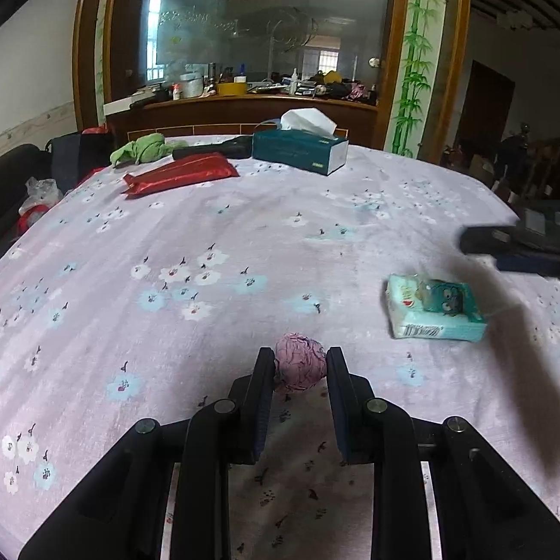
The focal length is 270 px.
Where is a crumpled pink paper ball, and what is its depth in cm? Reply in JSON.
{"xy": [301, 368], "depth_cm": 11.0}
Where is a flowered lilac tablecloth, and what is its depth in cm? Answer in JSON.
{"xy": [199, 241], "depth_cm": 24.0}
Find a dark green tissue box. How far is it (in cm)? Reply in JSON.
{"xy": [300, 146], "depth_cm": 37.6}
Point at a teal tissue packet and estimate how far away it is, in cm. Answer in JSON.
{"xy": [435, 307], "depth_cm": 17.4}
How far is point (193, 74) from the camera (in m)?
0.749
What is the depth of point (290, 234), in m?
0.258
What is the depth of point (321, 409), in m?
0.137
